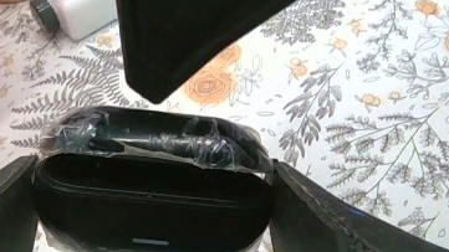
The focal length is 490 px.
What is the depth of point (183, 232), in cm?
12.9
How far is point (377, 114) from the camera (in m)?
0.369
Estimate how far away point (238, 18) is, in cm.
12.0
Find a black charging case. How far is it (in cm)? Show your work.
Location: (173, 212)
Endpoints: (35, 198), (268, 221)
Size in pixels = √((268 - 35)² + (221 - 198)²) = 234 px
Real size ≈ 6.3 cm
Distance from the camera = focal length · real size / size in pixels = 490 · 6.3 / 234 = 13.2 cm
